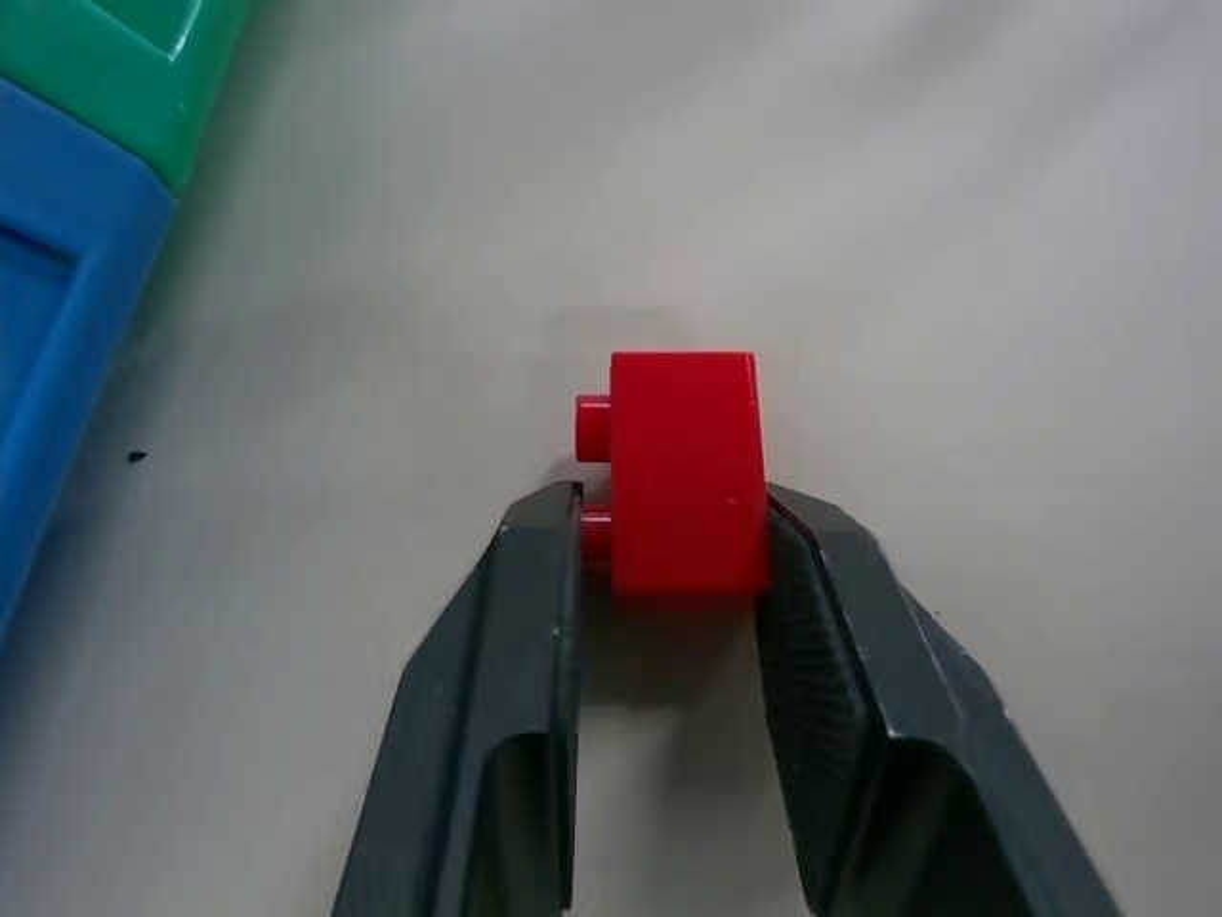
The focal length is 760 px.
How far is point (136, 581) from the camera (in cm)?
10.8
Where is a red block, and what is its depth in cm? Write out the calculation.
Position in the image: (684, 476)
Endpoints: (672, 352), (672, 608)
Span in the image = 608 - 352 = 256 px
Physical span ≈ 3.1 cm
Distance from the camera = focal length × physical span / span in the image = 760 × 3.1 / 256 = 9.2 cm
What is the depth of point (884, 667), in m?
0.06
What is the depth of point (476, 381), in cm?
11.8
